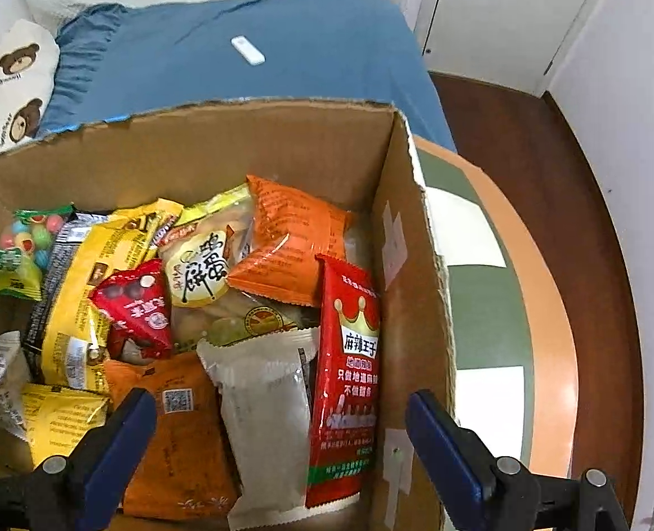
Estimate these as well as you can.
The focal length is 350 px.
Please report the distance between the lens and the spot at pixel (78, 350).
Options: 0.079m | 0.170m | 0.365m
0.170m

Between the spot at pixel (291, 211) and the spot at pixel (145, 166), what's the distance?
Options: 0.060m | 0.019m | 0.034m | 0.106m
0.106m

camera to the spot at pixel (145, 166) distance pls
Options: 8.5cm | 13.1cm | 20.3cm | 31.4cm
20.3cm

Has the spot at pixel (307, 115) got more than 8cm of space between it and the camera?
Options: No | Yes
Yes

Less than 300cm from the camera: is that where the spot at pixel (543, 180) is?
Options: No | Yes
Yes

